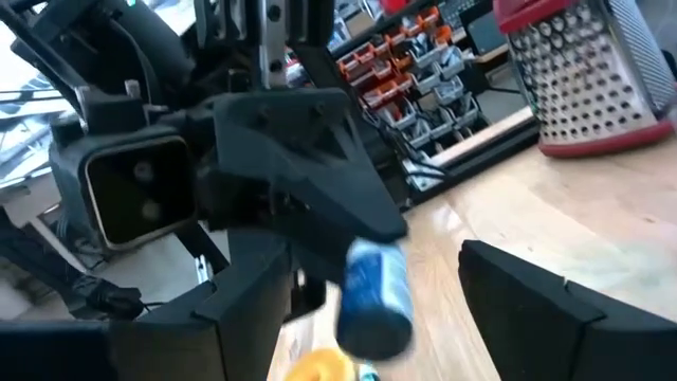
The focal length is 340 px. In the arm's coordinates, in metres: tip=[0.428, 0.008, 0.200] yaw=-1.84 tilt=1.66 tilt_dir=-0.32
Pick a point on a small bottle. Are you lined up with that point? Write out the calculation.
Small bottle: pixel (374, 326)
Where the gripper would land, going straight down: (373, 250)
Gap right in the picture ≈ -0.009 m
Gap up in the picture ≈ -0.017 m
Picture right, in the arm's axes = (cos(yaw), sin(yaw)) = (cos(-1.84), sin(-1.84)) = (-0.266, -0.964)
Picture up, in the arm's axes = (-sin(yaw), cos(yaw)) = (0.964, -0.266)
Move = gap right × picture right + gap up × picture up = -0.009 × (-0.266, -0.964) + (-0.017) × (0.964, -0.266) = (-0.014, 0.013) m
Target = tip + move = (0.428, 0.008) + (-0.014, 0.013) = (0.414, 0.021) m
Distance to move = √((-0.014)² + 0.013²) = 0.019 m
Lined up (within 0.02 m)? 0.019 < 0.02, so yes
